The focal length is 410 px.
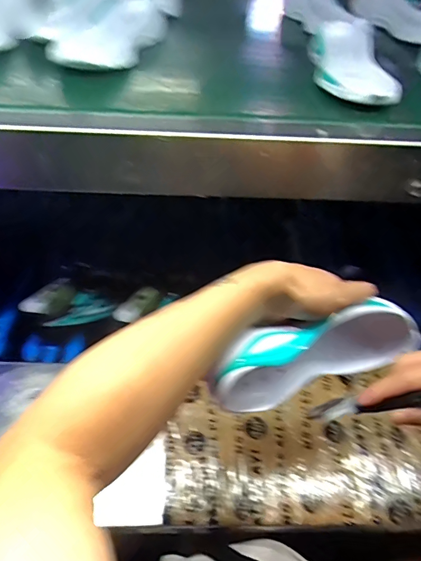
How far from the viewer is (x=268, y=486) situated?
54.6 centimetres

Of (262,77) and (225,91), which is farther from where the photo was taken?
(225,91)

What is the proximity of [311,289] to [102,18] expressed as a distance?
0.522 meters

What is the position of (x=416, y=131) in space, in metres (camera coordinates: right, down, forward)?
(0.250, -0.181, 0.495)

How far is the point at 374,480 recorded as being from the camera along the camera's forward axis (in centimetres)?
56.0

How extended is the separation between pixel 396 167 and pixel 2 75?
1.697ft

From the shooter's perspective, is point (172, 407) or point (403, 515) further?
point (403, 515)

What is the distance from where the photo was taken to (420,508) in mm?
536

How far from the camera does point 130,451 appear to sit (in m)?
0.273

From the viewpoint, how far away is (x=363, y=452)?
58.5 cm

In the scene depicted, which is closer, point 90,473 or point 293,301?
point 90,473

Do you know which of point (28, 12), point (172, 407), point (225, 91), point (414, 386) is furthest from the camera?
point (225, 91)

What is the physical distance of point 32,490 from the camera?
20.6 cm

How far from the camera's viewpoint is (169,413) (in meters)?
0.298

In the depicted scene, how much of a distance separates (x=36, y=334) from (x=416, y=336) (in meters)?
0.593

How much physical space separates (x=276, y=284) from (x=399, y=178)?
0.772 ft

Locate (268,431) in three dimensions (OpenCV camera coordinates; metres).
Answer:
(0.084, 0.221, 0.594)

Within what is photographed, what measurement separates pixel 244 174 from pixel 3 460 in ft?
1.491

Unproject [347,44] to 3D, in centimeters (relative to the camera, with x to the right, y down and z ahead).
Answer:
(20.1, -34.6, 59.8)

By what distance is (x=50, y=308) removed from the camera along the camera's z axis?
0.679m

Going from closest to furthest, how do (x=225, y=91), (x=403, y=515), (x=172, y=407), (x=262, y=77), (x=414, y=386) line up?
(x=172, y=407)
(x=414, y=386)
(x=403, y=515)
(x=262, y=77)
(x=225, y=91)

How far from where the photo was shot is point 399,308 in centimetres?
43.7

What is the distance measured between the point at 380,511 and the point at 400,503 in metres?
0.030
